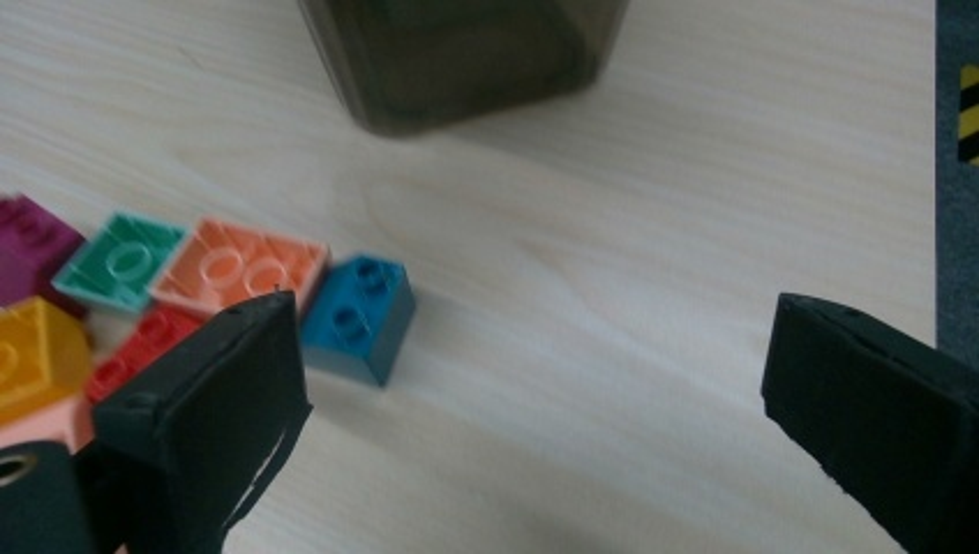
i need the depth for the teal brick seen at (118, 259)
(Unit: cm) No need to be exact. 17 centimetres
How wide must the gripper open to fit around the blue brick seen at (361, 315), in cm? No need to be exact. 3 centimetres
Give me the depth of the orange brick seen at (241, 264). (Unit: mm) 164 millimetres
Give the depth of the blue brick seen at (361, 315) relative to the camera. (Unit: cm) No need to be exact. 14 centimetres
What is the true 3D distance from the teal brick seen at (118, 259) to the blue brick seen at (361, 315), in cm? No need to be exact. 9 centimetres
